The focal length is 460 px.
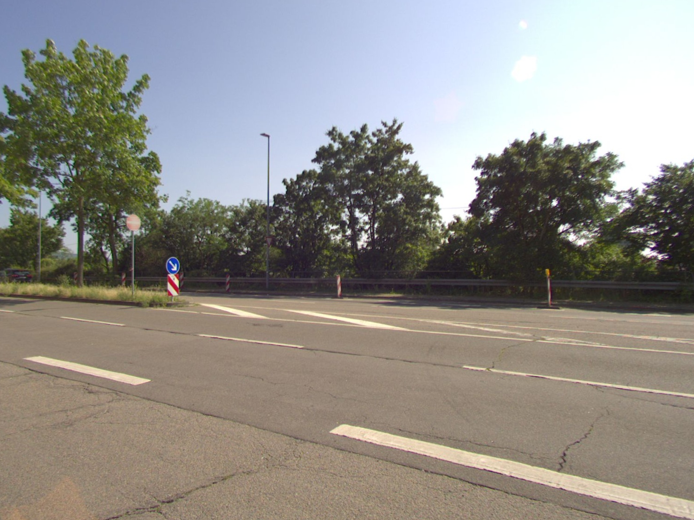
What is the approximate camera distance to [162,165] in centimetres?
2247

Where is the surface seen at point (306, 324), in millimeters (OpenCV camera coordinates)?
(-973, 1492, 11006)

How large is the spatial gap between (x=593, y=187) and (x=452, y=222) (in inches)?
261

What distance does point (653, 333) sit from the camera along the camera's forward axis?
32.2 feet

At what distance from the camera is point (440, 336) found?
9233 mm

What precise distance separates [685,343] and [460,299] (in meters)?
13.4

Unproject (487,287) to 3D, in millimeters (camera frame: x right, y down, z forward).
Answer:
(7133, 1383, 24611)

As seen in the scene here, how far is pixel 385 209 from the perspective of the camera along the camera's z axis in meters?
27.5

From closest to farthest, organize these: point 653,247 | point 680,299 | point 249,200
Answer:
1. point 680,299
2. point 653,247
3. point 249,200

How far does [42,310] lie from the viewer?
1448 cm

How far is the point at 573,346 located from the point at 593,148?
16995mm

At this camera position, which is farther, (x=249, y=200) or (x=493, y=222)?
(x=249, y=200)

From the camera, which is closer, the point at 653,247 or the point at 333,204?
the point at 653,247

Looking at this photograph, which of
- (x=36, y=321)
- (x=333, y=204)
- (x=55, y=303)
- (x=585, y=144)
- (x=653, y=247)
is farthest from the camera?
(x=333, y=204)

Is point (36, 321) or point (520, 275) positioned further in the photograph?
point (520, 275)

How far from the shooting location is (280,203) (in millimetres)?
33137

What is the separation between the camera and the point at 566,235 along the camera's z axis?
81.9ft

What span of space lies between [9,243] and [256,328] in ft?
194

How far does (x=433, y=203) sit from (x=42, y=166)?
21130 millimetres

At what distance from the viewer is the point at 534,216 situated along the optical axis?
78.2 ft

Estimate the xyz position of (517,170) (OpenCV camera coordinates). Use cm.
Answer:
(786, -404, 2239)

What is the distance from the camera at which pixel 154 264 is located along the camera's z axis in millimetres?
39592

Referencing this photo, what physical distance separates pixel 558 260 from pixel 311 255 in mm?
14610
